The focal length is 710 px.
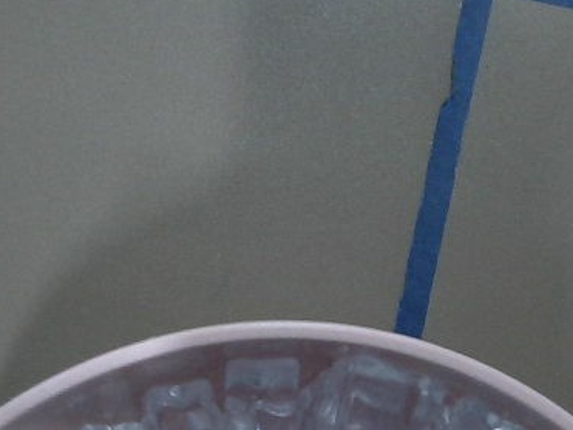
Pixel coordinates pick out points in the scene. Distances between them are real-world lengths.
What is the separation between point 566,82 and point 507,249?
6.1 centimetres

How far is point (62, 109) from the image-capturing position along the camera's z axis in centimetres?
24.3

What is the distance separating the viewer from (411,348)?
0.14 m

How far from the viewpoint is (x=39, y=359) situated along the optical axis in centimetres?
23.7

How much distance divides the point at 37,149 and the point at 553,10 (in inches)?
7.19

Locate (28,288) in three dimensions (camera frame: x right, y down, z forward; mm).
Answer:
(-87, 25, 238)

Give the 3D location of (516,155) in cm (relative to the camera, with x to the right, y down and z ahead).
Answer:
(7.9, -2.0, 24.6)

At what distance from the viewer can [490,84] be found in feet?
0.81

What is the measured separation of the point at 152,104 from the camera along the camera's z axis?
24.4 centimetres

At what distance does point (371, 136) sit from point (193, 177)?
0.203ft

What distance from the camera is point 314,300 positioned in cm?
24.1

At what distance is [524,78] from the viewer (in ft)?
0.81

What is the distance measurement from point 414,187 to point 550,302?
0.06 m

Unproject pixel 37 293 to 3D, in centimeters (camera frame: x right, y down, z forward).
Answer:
(-8.3, 2.6, 23.8)

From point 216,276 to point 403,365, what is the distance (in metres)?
0.09

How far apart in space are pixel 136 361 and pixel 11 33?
149 millimetres

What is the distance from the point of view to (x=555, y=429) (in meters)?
0.15

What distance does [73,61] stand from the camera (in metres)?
0.24
